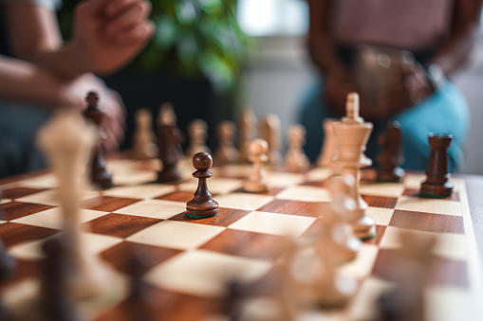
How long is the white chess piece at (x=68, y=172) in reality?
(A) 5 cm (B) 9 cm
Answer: (B)
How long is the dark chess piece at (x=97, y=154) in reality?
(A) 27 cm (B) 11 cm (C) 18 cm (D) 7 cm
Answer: (D)
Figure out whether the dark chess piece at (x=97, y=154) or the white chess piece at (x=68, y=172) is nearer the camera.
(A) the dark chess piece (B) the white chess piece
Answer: (B)
